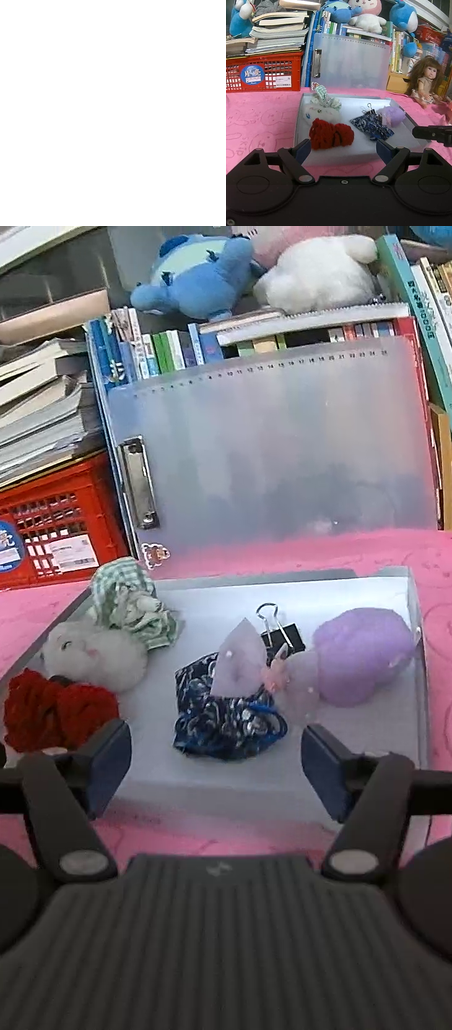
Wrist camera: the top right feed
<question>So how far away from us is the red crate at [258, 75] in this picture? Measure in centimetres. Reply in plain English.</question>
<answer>The red crate at [258, 75] lies at roughly 39.6 centimetres from the camera.</answer>
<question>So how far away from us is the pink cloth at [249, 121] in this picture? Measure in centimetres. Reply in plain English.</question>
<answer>The pink cloth at [249, 121] lies at roughly 27.7 centimetres from the camera.</answer>
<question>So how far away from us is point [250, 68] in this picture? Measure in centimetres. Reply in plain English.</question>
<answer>Point [250, 68] lies at roughly 37.3 centimetres from the camera.</answer>
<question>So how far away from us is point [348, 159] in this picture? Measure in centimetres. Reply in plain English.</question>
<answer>Point [348, 159] lies at roughly 21.9 centimetres from the camera.</answer>
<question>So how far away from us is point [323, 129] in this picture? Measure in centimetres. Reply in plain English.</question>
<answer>Point [323, 129] lies at roughly 23.3 centimetres from the camera.</answer>
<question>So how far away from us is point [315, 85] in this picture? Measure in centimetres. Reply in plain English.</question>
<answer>Point [315, 85] lies at roughly 45.3 centimetres from the camera.</answer>
